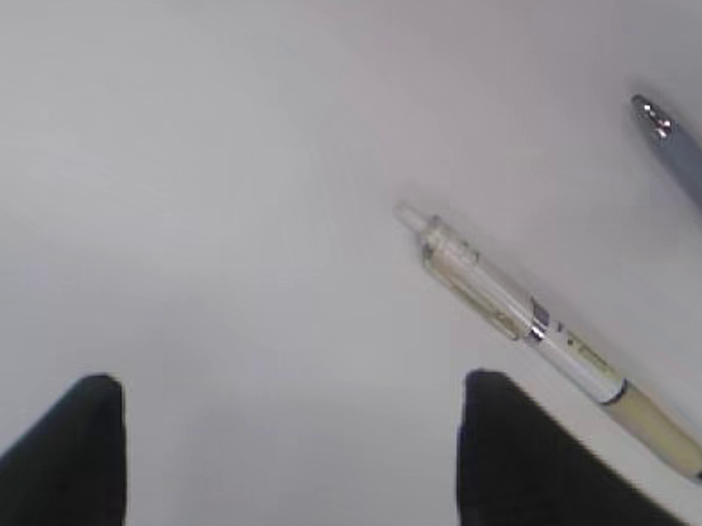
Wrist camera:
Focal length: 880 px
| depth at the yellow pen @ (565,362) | 300 mm |
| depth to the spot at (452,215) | 299 mm |
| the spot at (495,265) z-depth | 301 mm |
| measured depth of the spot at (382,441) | 292 mm |
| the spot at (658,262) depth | 317 mm |
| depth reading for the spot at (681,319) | 318 mm |
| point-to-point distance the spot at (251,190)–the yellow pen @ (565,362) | 117 mm |
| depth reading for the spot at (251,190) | 282 mm |
